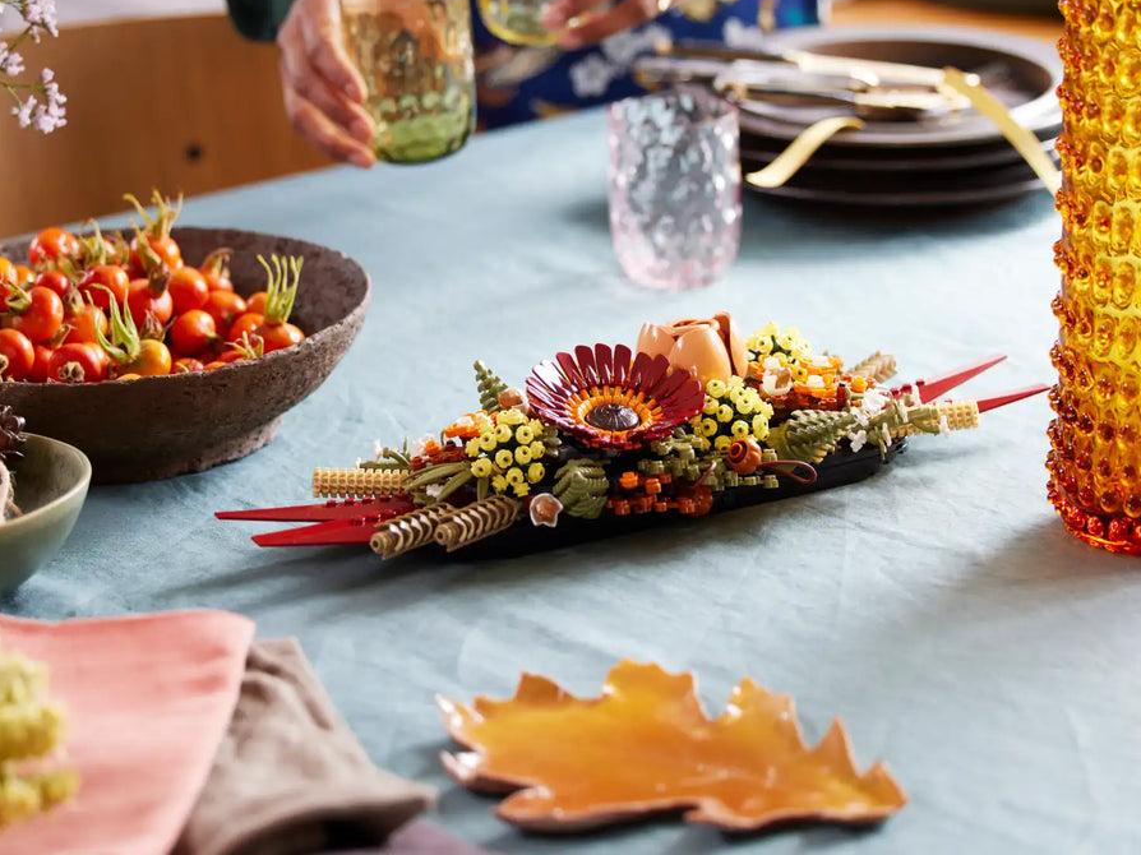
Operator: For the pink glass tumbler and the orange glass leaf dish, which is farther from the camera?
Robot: pink glass tumbler
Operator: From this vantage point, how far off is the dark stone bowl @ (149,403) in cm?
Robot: 123.6
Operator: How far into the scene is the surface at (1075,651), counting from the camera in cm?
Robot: 110.4
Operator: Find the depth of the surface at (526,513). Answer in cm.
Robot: 119.4
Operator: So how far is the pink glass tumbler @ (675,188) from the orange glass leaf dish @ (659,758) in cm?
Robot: 52.6
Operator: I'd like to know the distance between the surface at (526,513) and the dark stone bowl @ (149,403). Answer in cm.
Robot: 17.1
